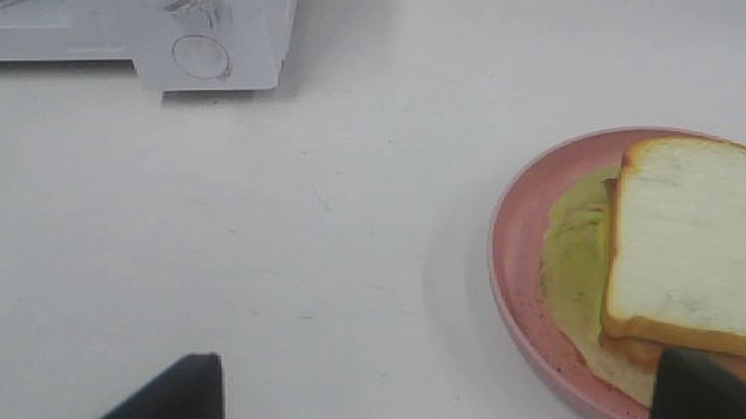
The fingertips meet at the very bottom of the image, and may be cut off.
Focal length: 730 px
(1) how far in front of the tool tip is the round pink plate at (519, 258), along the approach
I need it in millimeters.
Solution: 294 millimeters
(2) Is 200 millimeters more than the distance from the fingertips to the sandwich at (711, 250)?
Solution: no
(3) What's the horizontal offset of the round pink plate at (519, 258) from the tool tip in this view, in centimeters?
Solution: right: 5.5 centimeters
